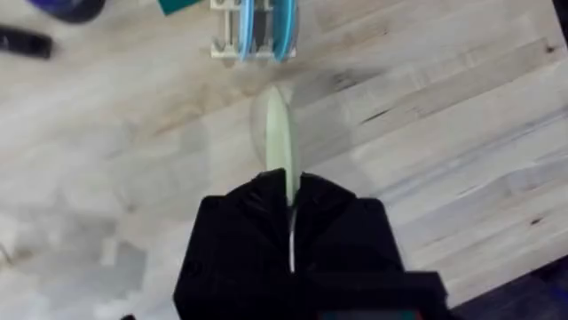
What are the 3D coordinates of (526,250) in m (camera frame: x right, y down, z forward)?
(0.407, 0.162, 0.551)

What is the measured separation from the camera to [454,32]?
1.705ft

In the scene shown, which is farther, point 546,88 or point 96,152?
point 546,88

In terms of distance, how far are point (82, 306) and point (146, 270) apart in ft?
0.37

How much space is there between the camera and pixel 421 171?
530 millimetres

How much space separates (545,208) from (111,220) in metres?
0.71

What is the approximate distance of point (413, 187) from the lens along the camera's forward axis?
530 mm

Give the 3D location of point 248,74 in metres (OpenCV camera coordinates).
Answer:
(-0.060, -0.125, 0.501)

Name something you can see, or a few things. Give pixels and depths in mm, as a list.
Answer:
- teal plates (283, 28): 417 mm

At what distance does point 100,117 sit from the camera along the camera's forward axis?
49.0 centimetres

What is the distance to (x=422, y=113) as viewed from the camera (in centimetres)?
52.4

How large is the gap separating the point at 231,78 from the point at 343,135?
19.7 centimetres

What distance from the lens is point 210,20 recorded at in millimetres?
491

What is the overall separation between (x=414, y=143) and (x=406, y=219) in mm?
124

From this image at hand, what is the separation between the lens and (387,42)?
0.51 m

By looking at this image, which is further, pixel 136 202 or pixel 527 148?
pixel 527 148

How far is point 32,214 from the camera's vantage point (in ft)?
1.61
